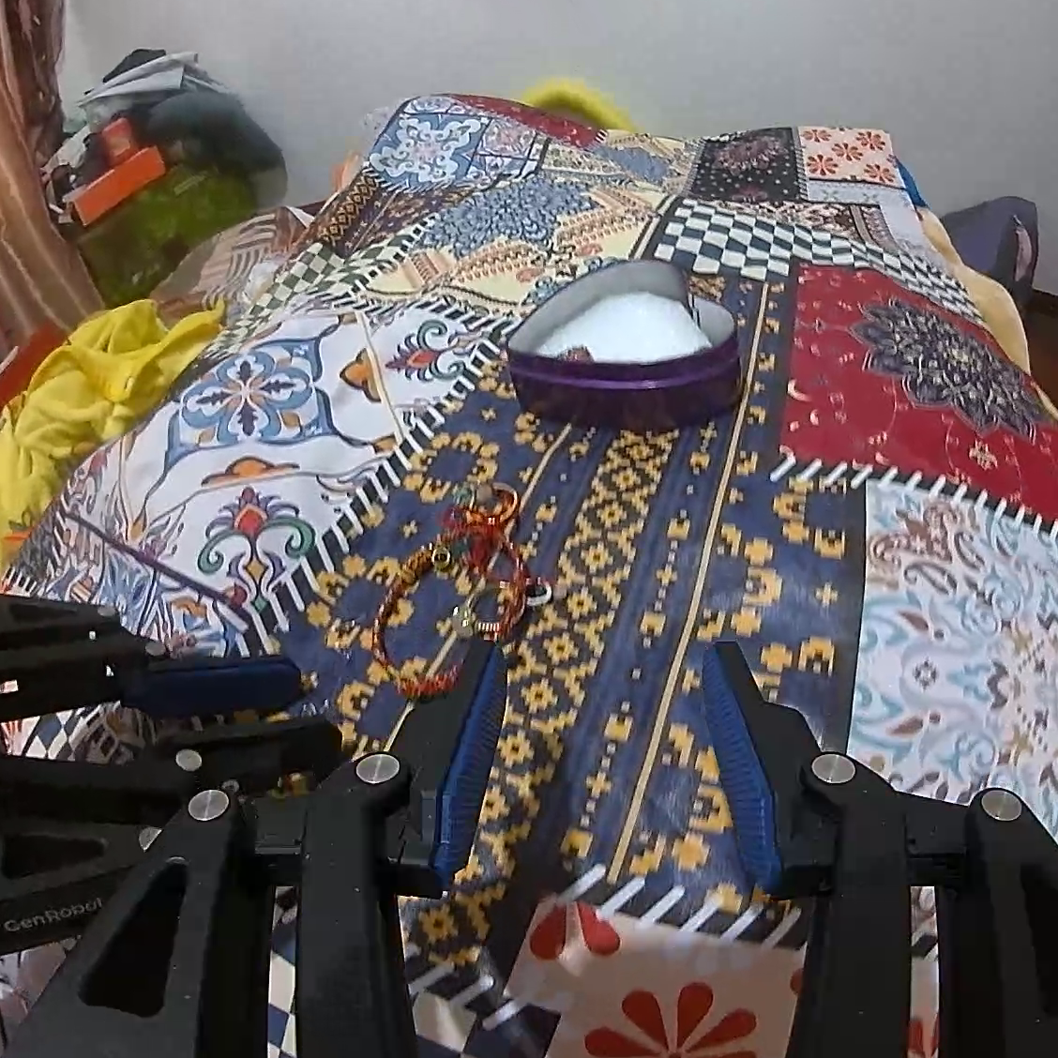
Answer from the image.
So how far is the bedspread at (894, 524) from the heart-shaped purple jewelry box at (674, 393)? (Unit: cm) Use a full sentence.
The distance from the bedspread at (894, 524) to the heart-shaped purple jewelry box at (674, 393) is 9.9 cm.
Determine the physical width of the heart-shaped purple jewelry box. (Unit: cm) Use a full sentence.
To grasp the heart-shaped purple jewelry box, the gripper must open about 9.7 cm.
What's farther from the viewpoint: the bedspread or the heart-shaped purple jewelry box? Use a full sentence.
In terms of distance to the camera, between the bedspread and the heart-shaped purple jewelry box the larger belongs to the heart-shaped purple jewelry box.
